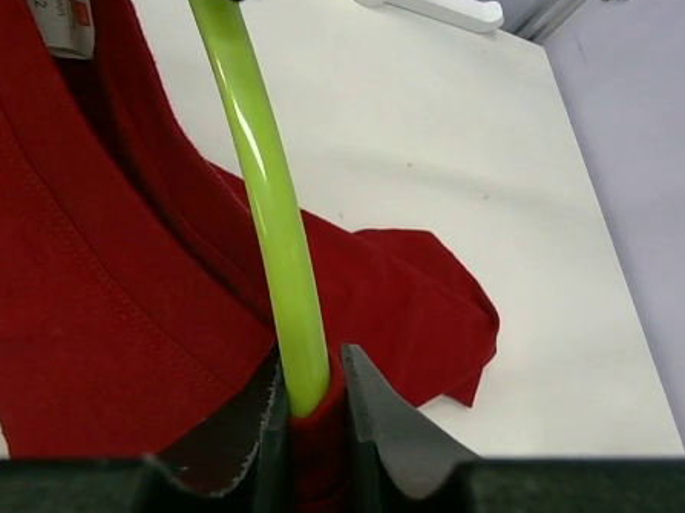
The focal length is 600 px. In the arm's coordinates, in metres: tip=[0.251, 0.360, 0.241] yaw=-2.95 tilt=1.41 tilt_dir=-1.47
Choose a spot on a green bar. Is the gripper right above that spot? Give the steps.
Green bar: pixel (224, 34)
Where the gripper would land: (115, 497)
Offset right in the image ≈ -0.047 m (as if seen from straight overhead; perspective puts the point's pixel right of the landing spot)
Offset up in the image ≈ 0.029 m
Image right, in the arm's axes = (cos(yaw), sin(yaw)) = (cos(-2.95), sin(-2.95)) = (-0.982, -0.190)
Image up, in the arm's axes = (-sin(yaw), cos(yaw)) = (0.190, -0.982)
Move = offset right × image right + offset up × image up = -0.047 × (-0.982, -0.190) + 0.029 × (0.190, -0.982) = (0.052, -0.020) m
Target = tip + move = (0.251, 0.360) + (0.052, -0.020) = (0.303, 0.340) m
Distance to move = √(0.052² + (-0.020)²) = 0.056 m
Lined up (within 0.02 m)? 0.056 ≥ 0.02, so no
